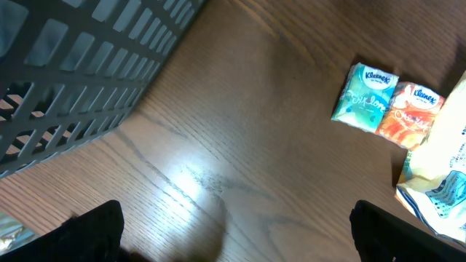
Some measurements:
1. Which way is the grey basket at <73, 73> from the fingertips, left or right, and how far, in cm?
Left by 10.7 cm.
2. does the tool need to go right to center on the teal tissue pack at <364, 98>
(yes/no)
Yes.
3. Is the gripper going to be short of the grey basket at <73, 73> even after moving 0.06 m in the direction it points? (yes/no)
Yes.
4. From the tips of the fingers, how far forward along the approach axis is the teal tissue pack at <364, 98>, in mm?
202 mm.
